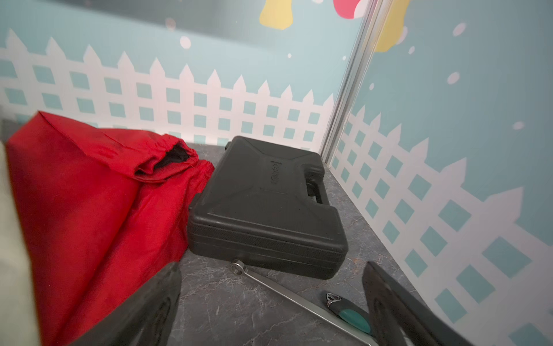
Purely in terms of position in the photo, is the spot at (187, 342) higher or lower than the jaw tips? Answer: lower
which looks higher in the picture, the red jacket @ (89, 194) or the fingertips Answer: the red jacket @ (89, 194)
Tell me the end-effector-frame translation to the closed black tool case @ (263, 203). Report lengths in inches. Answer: 0.5 inches to the left, 2.4 inches down, 5.6 inches forward
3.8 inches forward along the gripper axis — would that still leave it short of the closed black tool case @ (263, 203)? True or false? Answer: true
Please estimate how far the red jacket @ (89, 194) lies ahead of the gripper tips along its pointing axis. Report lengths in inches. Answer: 4.3 inches
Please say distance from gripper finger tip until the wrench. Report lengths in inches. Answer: 5.9 inches
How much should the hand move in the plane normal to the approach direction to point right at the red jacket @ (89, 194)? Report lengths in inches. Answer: 7.8 inches to the left, 1.2 inches down
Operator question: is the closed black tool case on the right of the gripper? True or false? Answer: false
